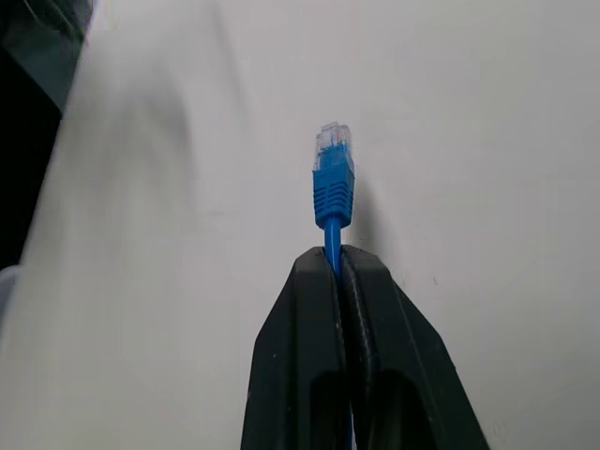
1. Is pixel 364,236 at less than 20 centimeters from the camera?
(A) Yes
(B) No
(A) Yes
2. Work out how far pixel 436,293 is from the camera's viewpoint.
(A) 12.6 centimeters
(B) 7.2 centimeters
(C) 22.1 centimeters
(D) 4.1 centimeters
(A) 12.6 centimeters
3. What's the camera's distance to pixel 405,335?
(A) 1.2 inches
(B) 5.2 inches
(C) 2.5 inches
(C) 2.5 inches
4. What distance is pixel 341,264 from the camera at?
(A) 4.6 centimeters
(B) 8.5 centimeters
(B) 8.5 centimeters
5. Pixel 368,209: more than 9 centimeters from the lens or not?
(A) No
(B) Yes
(B) Yes
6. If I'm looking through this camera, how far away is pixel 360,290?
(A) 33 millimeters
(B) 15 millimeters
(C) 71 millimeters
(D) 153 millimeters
(C) 71 millimeters
